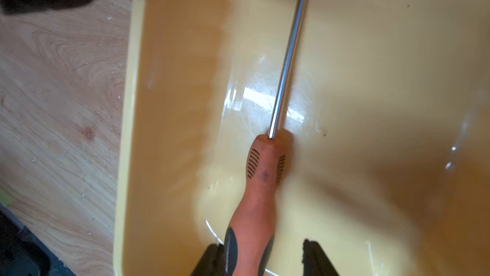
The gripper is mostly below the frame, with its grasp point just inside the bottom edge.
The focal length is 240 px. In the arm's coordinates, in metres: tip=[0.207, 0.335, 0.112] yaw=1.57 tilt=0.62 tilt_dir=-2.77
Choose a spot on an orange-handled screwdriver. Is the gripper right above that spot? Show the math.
Orange-handled screwdriver: pixel (260, 199)
Where the gripper would land: (290, 215)
Gap right in the picture ≈ -0.015 m
Gap up in the picture ≈ 0.012 m
Picture right, in the arm's axes = (cos(yaw), sin(yaw)) = (cos(1.57), sin(1.57)) = (0.001, 1.000)
Picture up, in the arm's axes = (-sin(yaw), cos(yaw)) = (-1.000, 0.001)
Move = gap right × picture right + gap up × picture up = -0.015 × (0.001, 1.000) + 0.012 × (-1.000, 0.001) = (-0.012, -0.015) m
Goal = tip + move = (0.207, 0.335) + (-0.012, -0.015) = (0.195, 0.320) m
Length of the move = √((-0.012)² + (-0.015)²) = 0.019 m
Lined up (within 0.02 m)? 0.019 < 0.02, so yes
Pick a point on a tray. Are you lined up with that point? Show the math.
Tray: pixel (393, 56)
Where the gripper would land: (290, 215)
Gap right in the picture ≈ 0.058 m
Gap up in the picture ≈ 0.084 m
Picture right, in the arm's axes = (cos(yaw), sin(yaw)) = (cos(1.57), sin(1.57)) = (0.001, 1.000)
Picture up, in the arm's axes = (-sin(yaw), cos(yaw)) = (-1.000, 0.001)
Move = gap right × picture right + gap up × picture up = 0.058 × (0.001, 1.000) + 0.084 × (-1.000, 0.001) = (-0.084, 0.058) m
Goal = tip + move = (0.207, 0.335) + (-0.084, 0.058) = (0.123, 0.393) m
Length of the move = √((-0.084)² + 0.058²) = 0.102 m
Lined up (within 0.02 m)? 0.102 ≥ 0.02, so no
